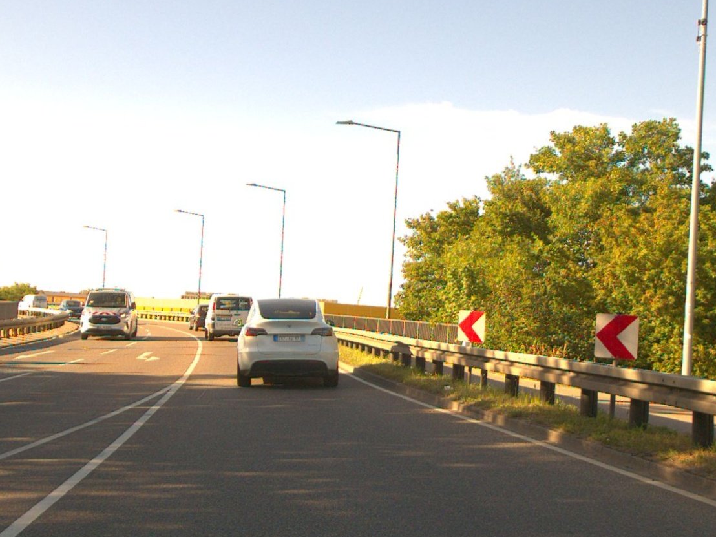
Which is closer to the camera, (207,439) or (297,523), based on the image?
(297,523)

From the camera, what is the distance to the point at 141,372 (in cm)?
2365

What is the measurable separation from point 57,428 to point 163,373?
10.7 m

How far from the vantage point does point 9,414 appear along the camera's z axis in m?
14.4

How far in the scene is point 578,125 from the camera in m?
44.5

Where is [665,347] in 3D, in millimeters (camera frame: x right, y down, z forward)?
(7801, 1927, 26781)

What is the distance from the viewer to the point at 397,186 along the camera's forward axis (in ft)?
142

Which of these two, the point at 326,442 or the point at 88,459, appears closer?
the point at 88,459

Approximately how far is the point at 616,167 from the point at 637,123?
6.11 feet

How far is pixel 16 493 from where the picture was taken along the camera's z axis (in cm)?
854

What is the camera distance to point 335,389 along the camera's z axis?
19285 millimetres

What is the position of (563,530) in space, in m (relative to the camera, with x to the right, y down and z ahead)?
(1.43, 1.74, 7.28)

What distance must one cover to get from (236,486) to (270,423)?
4.58 m

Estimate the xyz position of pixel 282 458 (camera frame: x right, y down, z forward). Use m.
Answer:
(-0.77, 1.85, 10.60)

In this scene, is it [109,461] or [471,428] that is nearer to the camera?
[109,461]

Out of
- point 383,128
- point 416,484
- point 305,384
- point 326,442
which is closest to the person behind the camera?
point 416,484

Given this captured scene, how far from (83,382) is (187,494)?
12.6 metres

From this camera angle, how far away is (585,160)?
43090 mm

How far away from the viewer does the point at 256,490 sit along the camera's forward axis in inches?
343

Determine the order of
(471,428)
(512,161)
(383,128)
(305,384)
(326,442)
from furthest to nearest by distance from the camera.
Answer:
(383,128)
(512,161)
(305,384)
(471,428)
(326,442)

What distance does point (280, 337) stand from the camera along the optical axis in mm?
18550

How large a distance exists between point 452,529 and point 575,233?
31.4 m

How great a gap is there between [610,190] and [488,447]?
2818 centimetres
